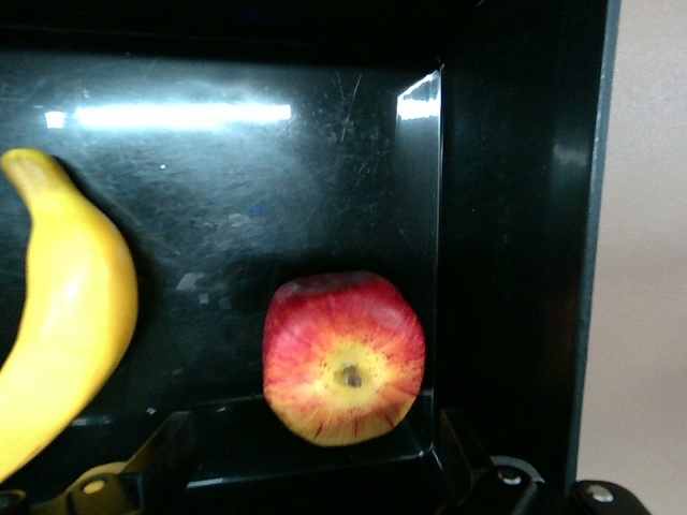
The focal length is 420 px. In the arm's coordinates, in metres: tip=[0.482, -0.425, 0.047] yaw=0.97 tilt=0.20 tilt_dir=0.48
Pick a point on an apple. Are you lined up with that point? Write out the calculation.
Apple: at (345, 357)
Where the gripper would land: (320, 419)
Error right in the image ≈ 0.009 m
Error up in the image ≈ 0.027 m
Image right, in the arm's axes = (cos(yaw), sin(yaw)) = (cos(0.97), sin(0.97)) = (0.565, 0.825)
Image up, in the arm's axes = (-sin(yaw), cos(yaw)) = (-0.825, 0.565)
Move = error right · image right + error up · image up = 0.009 · (0.565, 0.825) + 0.027 · (-0.825, 0.565) = (-0.017, 0.023) m
Goal = tip + move = (0.482, -0.425) + (-0.017, 0.023) = (0.465, -0.402) m
Distance to move = √((-0.017)² + 0.023²) = 0.029 m
Lined up (within 0.02 m)? 0.029 ≥ 0.02, so no
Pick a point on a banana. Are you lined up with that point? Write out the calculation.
Banana: at (64, 322)
Where the gripper would land: (320, 419)
Error right in the image ≈ -0.096 m
Error up in the image ≈ 0.041 m
Image right, in the arm's axes = (cos(yaw), sin(yaw)) = (cos(0.97), sin(0.97)) = (0.565, 0.825)
Image up, in the arm's axes = (-sin(yaw), cos(yaw)) = (-0.825, 0.565)
Move = error right · image right + error up · image up = -0.096 · (0.565, 0.825) + 0.041 · (-0.825, 0.565) = (-0.088, -0.056) m
Goal = tip + move = (0.482, -0.425) + (-0.088, -0.056) = (0.394, -0.481) m
Distance to move = √((-0.088)² + (-0.056)²) = 0.104 m
Lined up (within 0.02 m)? 0.104 ≥ 0.02, so no
